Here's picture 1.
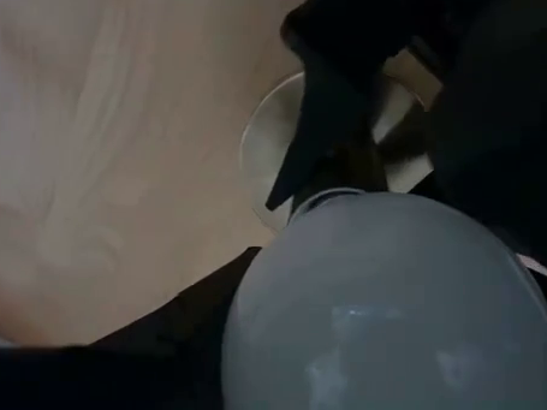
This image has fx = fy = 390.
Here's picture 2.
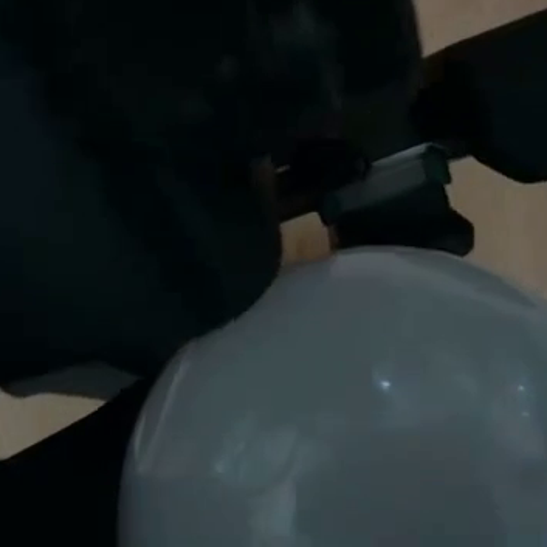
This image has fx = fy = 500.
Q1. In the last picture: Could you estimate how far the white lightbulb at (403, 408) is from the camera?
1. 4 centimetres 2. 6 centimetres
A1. 2.

